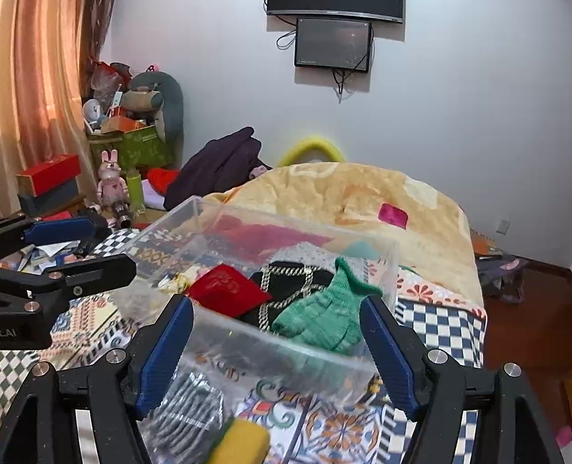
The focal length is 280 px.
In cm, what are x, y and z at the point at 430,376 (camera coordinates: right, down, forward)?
(4.3, 4.2, 6.7)

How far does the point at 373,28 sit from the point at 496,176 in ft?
3.558

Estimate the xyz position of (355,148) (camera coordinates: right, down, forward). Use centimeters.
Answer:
(39.6, -46.9, 151.3)

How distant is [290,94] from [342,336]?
152.3 centimetres

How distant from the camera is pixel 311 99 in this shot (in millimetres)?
1449

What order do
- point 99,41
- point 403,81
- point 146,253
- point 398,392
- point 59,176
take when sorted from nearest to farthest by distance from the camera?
point 398,392
point 146,253
point 59,176
point 403,81
point 99,41

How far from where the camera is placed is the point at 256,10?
124.9 cm

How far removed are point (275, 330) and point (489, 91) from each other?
1.657 m

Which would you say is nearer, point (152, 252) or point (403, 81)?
point (152, 252)

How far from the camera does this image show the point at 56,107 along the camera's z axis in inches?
47.57

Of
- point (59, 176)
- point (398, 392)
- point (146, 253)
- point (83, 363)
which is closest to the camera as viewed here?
point (398, 392)

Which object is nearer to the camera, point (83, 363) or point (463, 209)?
point (83, 363)

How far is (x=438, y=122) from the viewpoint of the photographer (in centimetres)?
128.7

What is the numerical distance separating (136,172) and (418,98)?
141.9 centimetres

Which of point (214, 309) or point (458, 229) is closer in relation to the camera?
point (214, 309)

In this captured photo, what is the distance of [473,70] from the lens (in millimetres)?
1076

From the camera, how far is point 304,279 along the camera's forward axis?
301 mm

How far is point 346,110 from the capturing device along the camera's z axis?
142.3cm

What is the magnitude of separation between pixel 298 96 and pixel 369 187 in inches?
36.86

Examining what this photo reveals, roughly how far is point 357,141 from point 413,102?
1.308 feet

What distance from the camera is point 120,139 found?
1355mm

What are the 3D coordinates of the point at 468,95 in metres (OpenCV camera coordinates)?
(0.992, -0.727, 1.156)

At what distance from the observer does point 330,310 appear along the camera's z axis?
223 mm
